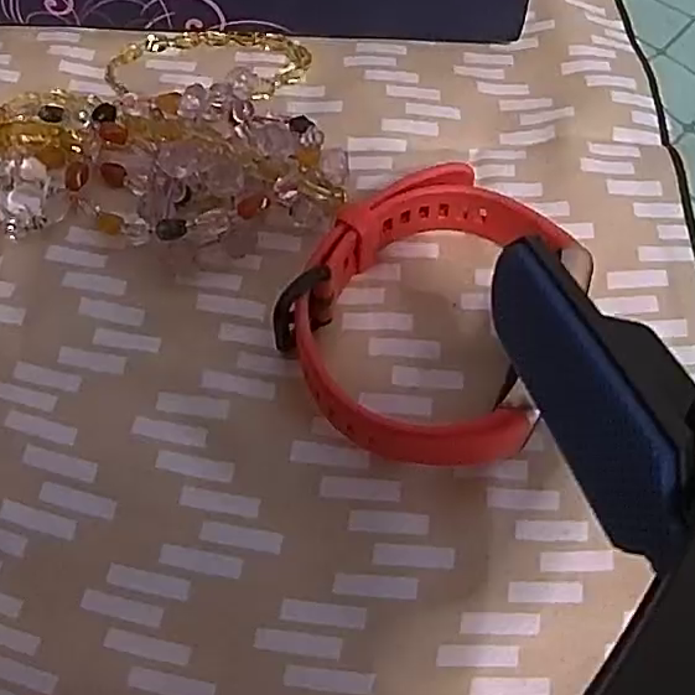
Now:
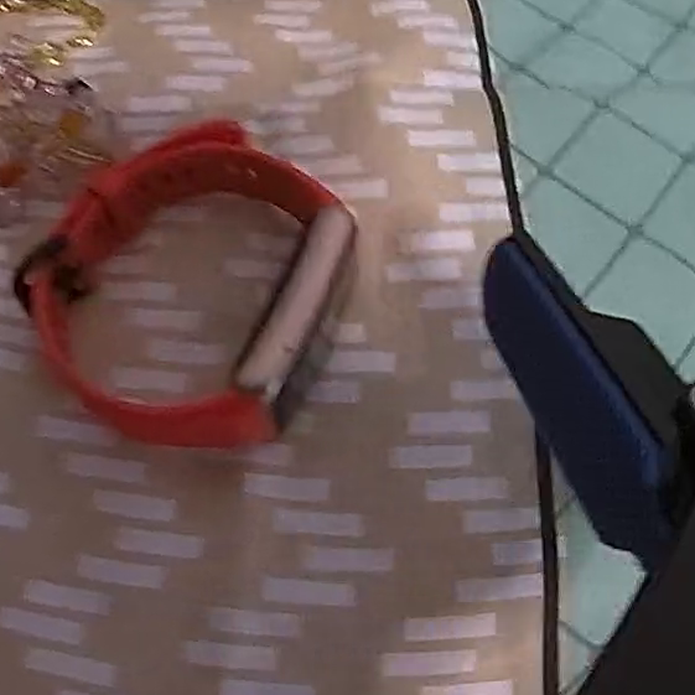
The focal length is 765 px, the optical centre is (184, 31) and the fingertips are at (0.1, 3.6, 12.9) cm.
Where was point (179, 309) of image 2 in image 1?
[418, 339]
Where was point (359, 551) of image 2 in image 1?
[586, 553]
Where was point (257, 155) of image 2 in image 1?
[496, 198]
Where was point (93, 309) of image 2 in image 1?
[336, 337]
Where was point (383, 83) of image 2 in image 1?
[581, 136]
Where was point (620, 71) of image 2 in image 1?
out of view
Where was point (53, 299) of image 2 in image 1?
[308, 327]
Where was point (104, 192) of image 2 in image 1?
[357, 227]
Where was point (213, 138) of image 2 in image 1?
[454, 180]
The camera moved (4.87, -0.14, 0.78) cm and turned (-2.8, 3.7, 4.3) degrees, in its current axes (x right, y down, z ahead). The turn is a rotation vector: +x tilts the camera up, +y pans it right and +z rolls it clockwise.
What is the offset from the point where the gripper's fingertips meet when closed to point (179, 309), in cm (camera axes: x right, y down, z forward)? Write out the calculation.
Same point in image 1: (418, 339)
Lens distortion: too large to triangulate
Estimated depth ≈ 15.6 cm
Right of the camera ≈ -0.1 cm
Down from the camera ≈ 5.9 cm
Offset = (right, down, depth) - fingertips = (-0.1, 5.9, 15.6) - (0.1, 3.6, 12.9) = (-0.2, 2.3, 2.7) cm
If I closed now, would that point be between the fingertips? no
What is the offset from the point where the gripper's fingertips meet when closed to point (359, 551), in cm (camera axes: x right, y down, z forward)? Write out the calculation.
Same point in image 1: (586, 553)
Lens distortion: too large to triangulate
Estimated depth ≈ 11.1 cm
Right of the camera ≈ 3.1 cm
Down from the camera ≈ 9.3 cm
Offset = (right, down, depth) - fingertips = (3.1, 9.3, 11.1) - (0.1, 3.6, 12.9) = (3.0, 5.7, -1.8) cm
If I closed now, would that point be between the fingertips? no
